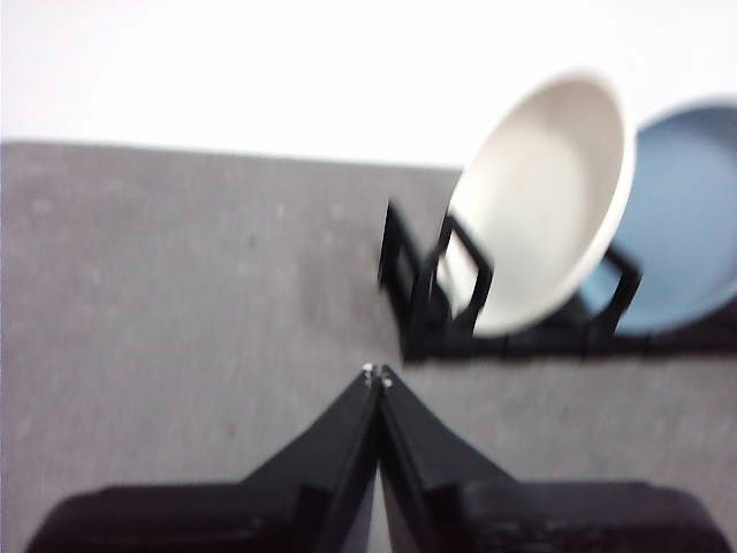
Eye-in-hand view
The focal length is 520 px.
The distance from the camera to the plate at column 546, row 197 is 16 inches.
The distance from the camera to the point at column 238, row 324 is 16 inches.
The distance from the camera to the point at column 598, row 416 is 14 inches.
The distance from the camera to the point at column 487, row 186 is 19 inches.
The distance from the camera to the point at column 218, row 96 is 28 inches.
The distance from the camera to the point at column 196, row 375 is 14 inches.
